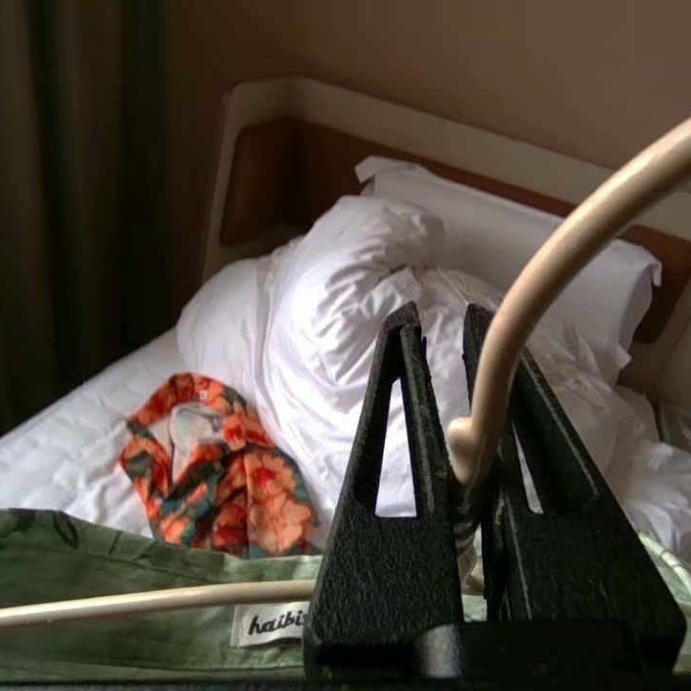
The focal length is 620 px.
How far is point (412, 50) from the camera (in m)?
1.566
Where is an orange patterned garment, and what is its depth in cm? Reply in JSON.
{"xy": [219, 486], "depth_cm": 94.0}
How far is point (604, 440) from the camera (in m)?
1.101
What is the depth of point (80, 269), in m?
1.832
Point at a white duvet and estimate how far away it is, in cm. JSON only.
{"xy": [304, 300], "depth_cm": 105.3}
